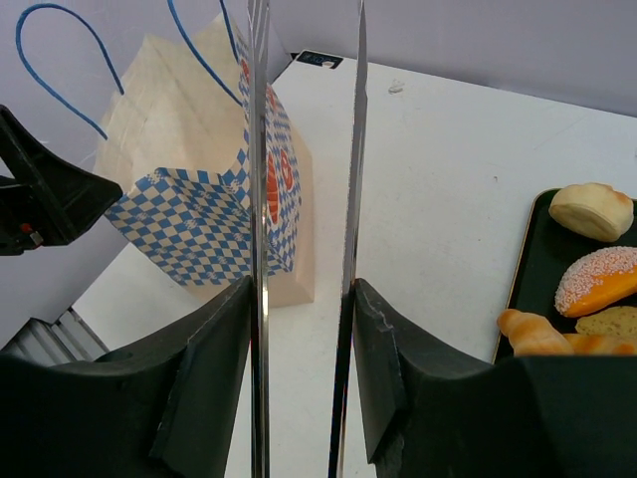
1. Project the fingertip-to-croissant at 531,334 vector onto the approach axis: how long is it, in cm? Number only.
9.0
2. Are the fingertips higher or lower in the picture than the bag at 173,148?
lower
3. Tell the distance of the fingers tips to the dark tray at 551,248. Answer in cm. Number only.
44.1
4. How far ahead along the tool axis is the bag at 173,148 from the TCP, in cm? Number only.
35.0
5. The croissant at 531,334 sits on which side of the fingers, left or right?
right
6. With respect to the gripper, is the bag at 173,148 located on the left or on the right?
left
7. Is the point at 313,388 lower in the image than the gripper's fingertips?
yes
